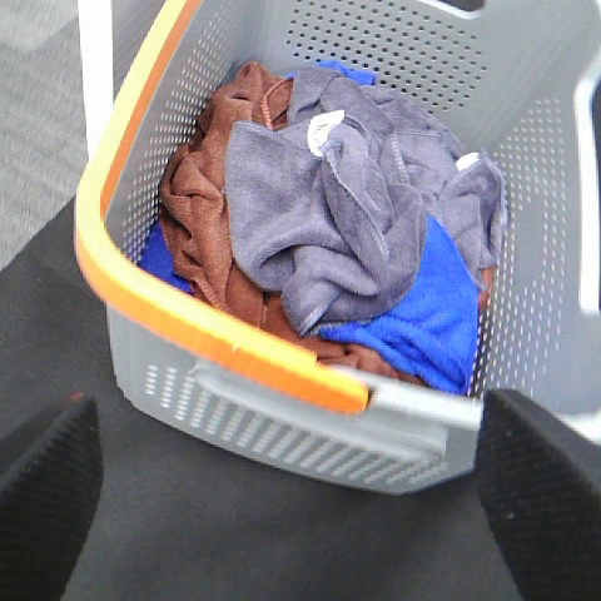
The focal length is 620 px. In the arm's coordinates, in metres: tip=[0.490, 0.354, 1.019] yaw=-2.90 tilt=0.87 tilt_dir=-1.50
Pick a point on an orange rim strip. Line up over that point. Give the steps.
Orange rim strip: at (179, 314)
Spot straight below the gripper: (175, 547)
Error right in the image ≈ -0.019 m
Error up in the image ≈ 0.068 m
Image right, in the arm's axes = (cos(yaw), sin(yaw)) = (cos(-2.90), sin(-2.90)) = (-0.971, -0.239)
Image up, in the arm's axes = (-sin(yaw), cos(yaw)) = (0.239, -0.971)
Move = error right × image right + error up × image up = -0.019 × (-0.971, -0.239) + 0.068 × (0.239, -0.971) = (0.035, -0.061) m
New position = tip + move = (0.490, 0.354) + (0.035, -0.061) = (0.525, 0.293) m
Length of the move = √(0.035² + (-0.061)²) = 0.070 m
Already lined up (within 0.02 m)? 0.070 ≥ 0.02, so no
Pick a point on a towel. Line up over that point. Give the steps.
Towel: at (328, 213)
Spot straight below the gripper: (175, 547)
Error right in the image ≈ 0.071 m
Error up in the image ≈ 0.187 m
Image right, in the arm's axes = (cos(yaw), sin(yaw)) = (cos(-2.90), sin(-2.90)) = (-0.971, -0.239)
Image up, in the arm's axes = (-sin(yaw), cos(yaw)) = (0.239, -0.971)
Move = error right × image right + error up × image up = 0.071 × (-0.971, -0.239) + 0.187 × (0.239, -0.971) = (-0.024, -0.199) m
New position = tip + move = (0.490, 0.354) + (-0.024, -0.199) = (0.466, 0.155) m
Length of the move = √((-0.024)² + (-0.199)²) = 0.200 m
Already lined up (within 0.02 m)? 0.200 ≥ 0.02, so no
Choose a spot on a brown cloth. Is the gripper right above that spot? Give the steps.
Brown cloth: at (197, 213)
Spot straight below the gripper: (175, 547)
Error right in the image ≈ -0.009 m, ignoring height (the point only appears right of the landing spot because of the viewpoint)
Error up in the image ≈ 0.192 m
Image right, in the arm's axes = (cos(yaw), sin(yaw)) = (cos(-2.90), sin(-2.90)) = (-0.971, -0.239)
Image up, in the arm's axes = (-sin(yaw), cos(yaw)) = (0.239, -0.971)
Move = error right × image right + error up × image up = -0.009 × (-0.971, -0.239) + 0.192 × (0.239, -0.971) = (0.055, -0.184) m
New position = tip + move = (0.490, 0.354) + (0.055, -0.184) = (0.545, 0.170) m
Length of the move = √(0.055² + (-0.184)²) = 0.192 m
Lined up (within 0.02 m)? 0.192 ≥ 0.02, so no
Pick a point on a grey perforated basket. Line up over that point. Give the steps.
Grey perforated basket: at (267, 415)
Spot straight below the gripper: (175, 547)
Error right in the image ≈ 0.029 m
Error up in the image ≈ 0.050 m
Image right, in the arm's axes = (cos(yaw), sin(yaw)) = (cos(-2.90), sin(-2.90)) = (-0.971, -0.239)
Image up, in the arm's axes = (-sin(yaw), cos(yaw)) = (0.239, -0.971)
Move = error right × image right + error up × image up = 0.029 × (-0.971, -0.239) + 0.050 × (0.239, -0.971) = (-0.016, -0.055) m
New position = tip + move = (0.490, 0.354) + (-0.016, -0.055) = (0.474, 0.299) m
Length of the move = √((-0.016)² + (-0.055)²) = 0.057 m
Already lined up (within 0.02 m)? 0.057 ≥ 0.02, so no
